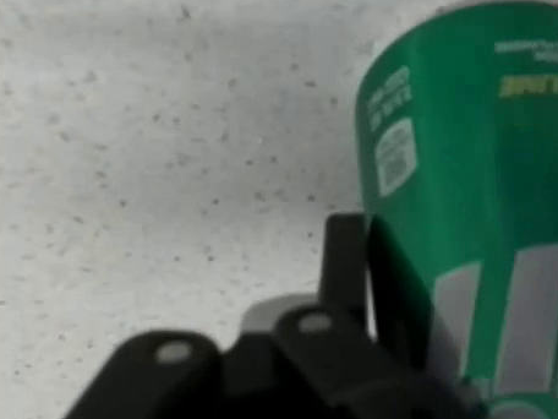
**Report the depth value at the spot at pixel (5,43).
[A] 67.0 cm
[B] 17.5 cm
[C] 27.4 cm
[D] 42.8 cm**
B

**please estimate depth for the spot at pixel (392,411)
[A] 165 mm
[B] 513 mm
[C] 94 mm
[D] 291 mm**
C

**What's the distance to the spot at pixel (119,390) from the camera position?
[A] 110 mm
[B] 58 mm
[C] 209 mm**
A

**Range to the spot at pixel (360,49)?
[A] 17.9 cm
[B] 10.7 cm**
A

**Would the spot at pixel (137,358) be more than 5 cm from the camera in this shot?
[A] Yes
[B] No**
A

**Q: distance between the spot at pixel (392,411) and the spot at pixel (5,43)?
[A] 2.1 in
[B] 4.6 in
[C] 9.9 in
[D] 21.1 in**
B

